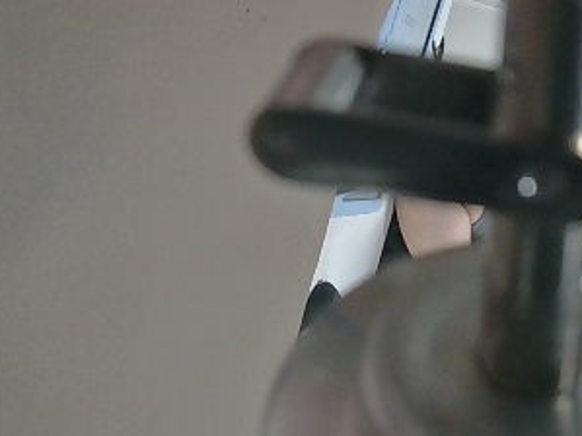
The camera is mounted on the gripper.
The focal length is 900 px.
The scene depth at the point at [152, 181] is 38.8 cm.
Depth-wise, the point at [331, 18] exceeds the point at [485, 252] by 38.0 cm.
The estimated depth of the point at [16, 131] from the camera is 29.2 cm.
The segment joining the point at [485, 252] and the point at [228, 326] has a length of 41.1 cm.
For the point at [460, 84] versus the point at [228, 326], the deeper object is the point at [228, 326].
From the lens, the point at [497, 283] is about 13.6 cm away.
Taking depth into account, the point at [497, 283] and the point at [16, 131] are 19.8 cm apart.
